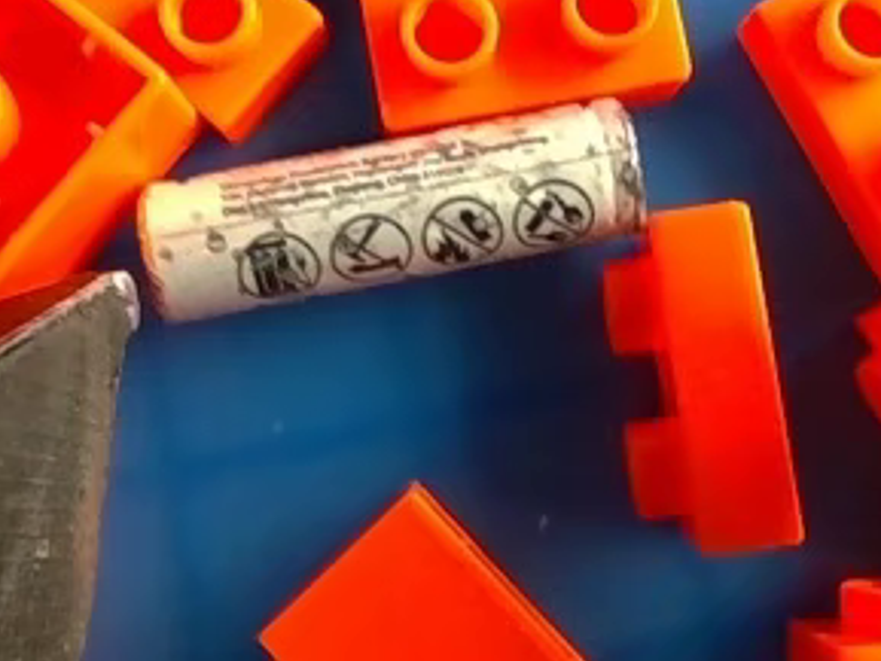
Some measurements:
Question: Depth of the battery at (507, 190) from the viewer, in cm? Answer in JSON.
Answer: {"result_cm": 11.0}

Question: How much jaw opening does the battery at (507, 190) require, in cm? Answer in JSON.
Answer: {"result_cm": 1.3}

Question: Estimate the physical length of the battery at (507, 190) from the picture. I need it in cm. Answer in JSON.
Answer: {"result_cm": 4.6}

